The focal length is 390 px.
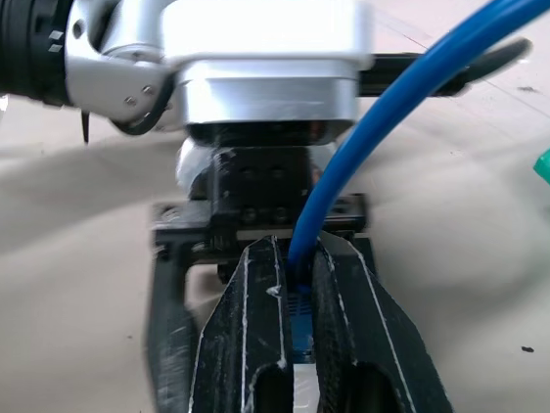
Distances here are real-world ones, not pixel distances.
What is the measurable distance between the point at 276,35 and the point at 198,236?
0.065 metres

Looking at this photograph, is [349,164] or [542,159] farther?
[542,159]

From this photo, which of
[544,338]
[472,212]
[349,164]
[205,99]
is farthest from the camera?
[472,212]

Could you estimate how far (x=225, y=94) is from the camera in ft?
0.306

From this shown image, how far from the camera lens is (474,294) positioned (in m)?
0.146

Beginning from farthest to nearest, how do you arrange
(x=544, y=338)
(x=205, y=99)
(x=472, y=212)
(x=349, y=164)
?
(x=472, y=212) → (x=544, y=338) → (x=205, y=99) → (x=349, y=164)

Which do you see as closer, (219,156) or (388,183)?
(219,156)

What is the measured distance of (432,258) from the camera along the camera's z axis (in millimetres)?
158

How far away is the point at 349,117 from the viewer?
9.8cm

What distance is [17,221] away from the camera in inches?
7.64

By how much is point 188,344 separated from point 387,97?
3.23 inches

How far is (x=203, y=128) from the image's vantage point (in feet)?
0.329

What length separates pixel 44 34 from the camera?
0.152 m

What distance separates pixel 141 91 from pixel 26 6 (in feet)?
0.177

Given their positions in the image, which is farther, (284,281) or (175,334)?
(175,334)

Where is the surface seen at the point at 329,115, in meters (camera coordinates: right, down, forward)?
(0.013, -0.023, 0.097)

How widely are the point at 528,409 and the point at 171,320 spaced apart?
0.356 feet

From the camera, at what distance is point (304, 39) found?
0.089m

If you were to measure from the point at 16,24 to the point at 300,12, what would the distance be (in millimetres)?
130

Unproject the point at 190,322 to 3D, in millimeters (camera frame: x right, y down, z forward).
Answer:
(-25, 34, 112)

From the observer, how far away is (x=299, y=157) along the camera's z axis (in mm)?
115

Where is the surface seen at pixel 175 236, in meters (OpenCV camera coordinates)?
(-0.032, 0.010, 0.122)
